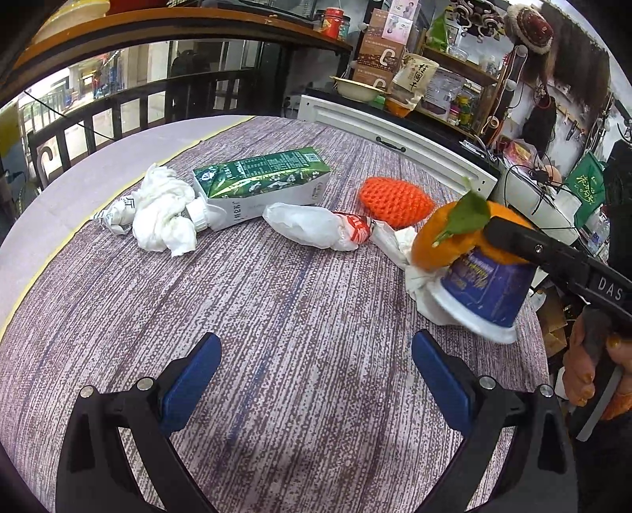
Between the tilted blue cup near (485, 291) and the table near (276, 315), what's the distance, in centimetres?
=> 14.3 cm.
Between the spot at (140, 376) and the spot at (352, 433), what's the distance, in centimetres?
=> 13.5 cm.
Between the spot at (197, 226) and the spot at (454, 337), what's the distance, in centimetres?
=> 23.6 cm.
